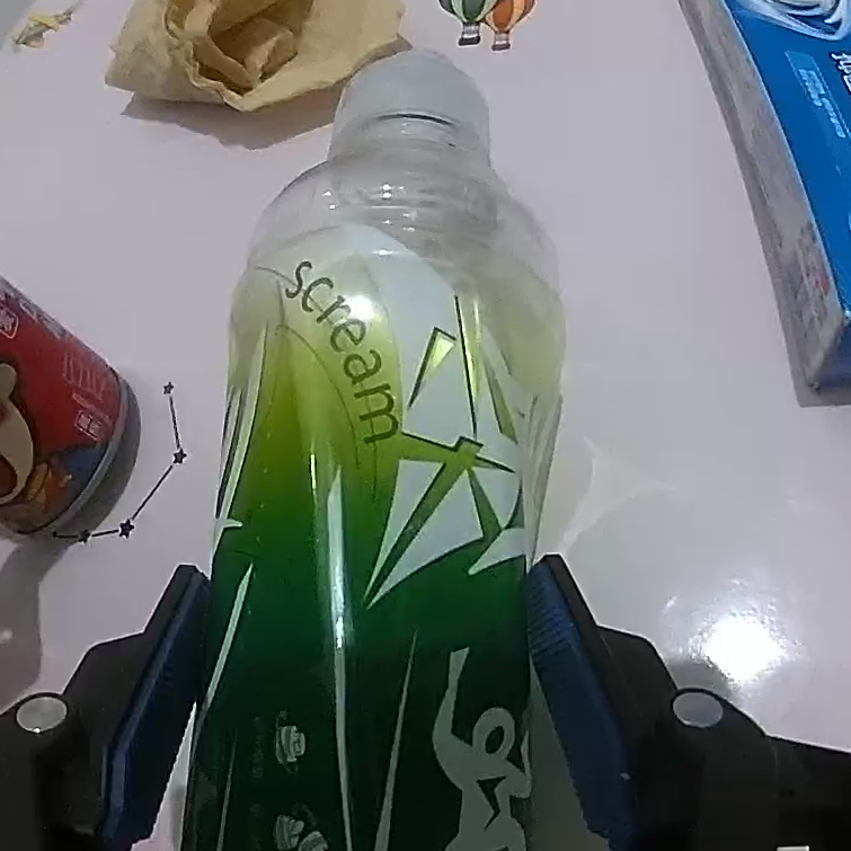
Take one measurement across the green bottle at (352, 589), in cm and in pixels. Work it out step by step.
Actual size ≈ 5.1 cm
Endpoints: (211, 582), (527, 599)
Size in the image = √((527 − 211)² + (599 − 582)²) = 316 px
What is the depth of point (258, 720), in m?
0.093
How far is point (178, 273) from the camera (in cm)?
23.0
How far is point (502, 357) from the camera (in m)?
0.121
